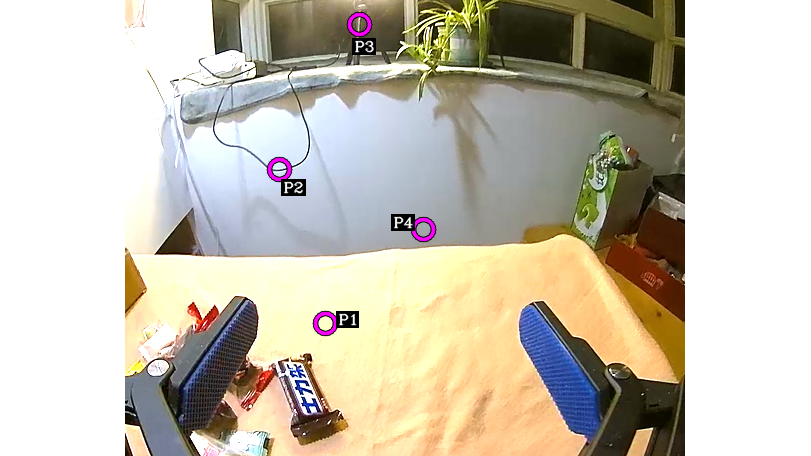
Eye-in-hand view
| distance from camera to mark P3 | 28 inches. |
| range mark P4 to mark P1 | 23 inches. |
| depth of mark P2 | 29 inches. |
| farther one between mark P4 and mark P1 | Mark P4. |
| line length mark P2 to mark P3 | 17 inches. |
